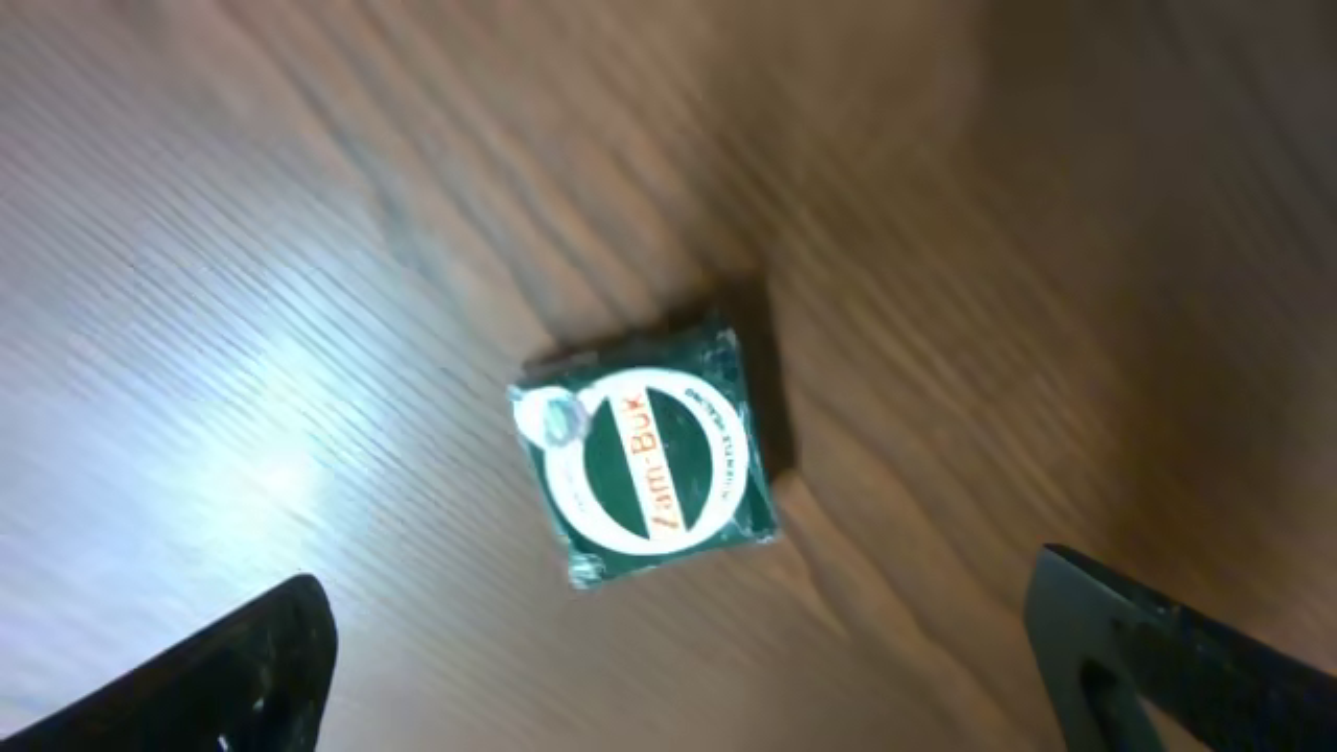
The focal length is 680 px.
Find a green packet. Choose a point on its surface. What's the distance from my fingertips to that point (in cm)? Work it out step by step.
Where the fingertips would meet: at (660, 621), depth ≈ 9.5 cm
Green packet: at (634, 414), depth ≈ 18.1 cm
Ahead = object depth - fingertip depth = 18.1 - 9.5 = 8.6 cm
Right of the fingertips ≈ -0.7 cm
Down from the fingertips ≈ -2.4 cm
Straight-line distance = sqrt(ahead^2 + right^2 + down^2) = sqrt(8.6^2 + (-0.7)^2 + (-2.4)^2) = 9.0 cm
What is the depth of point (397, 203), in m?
0.185
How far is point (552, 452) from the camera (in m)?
0.182
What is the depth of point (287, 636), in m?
0.081
